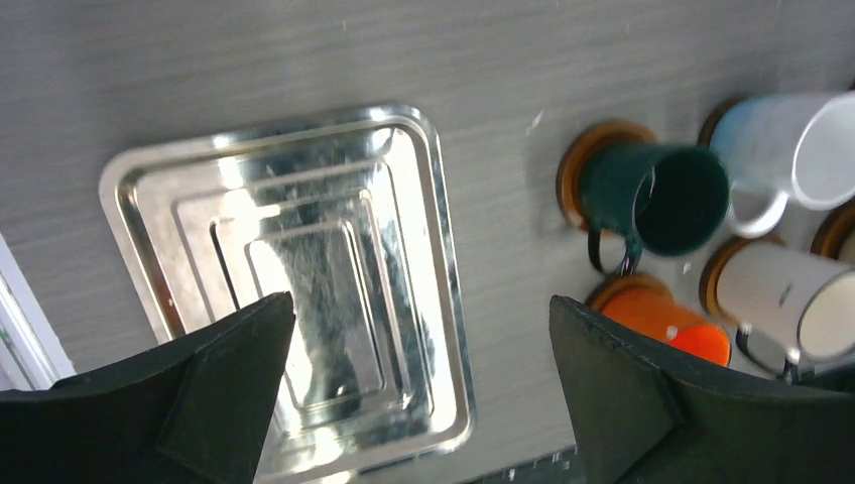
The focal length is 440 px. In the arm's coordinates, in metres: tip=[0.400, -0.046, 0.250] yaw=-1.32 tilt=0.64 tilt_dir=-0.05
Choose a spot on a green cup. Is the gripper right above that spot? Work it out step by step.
Green cup: pixel (655, 197)
Where the gripper would land: (364, 195)
Error right in the image ≈ 0.265 m
Error up in the image ≈ -0.006 m
Image right, in the arm's axes = (cos(yaw), sin(yaw)) = (cos(-1.32), sin(-1.32)) = (0.248, -0.969)
Image up, in the arm's axes = (-sin(yaw), cos(yaw)) = (0.969, 0.248)
Move = error right * image right + error up * image up = 0.265 * (0.248, -0.969) + (-0.006) * (0.969, 0.248) = (0.060, -0.258) m
Goal = tip + move = (0.400, -0.046) + (0.060, -0.258) = (0.460, -0.304) m
Distance to move = sqrt(0.060^2 + (-0.258)^2) = 0.265 m
Lined up (within 0.02 m)? 0.265 >= 0.02, so no
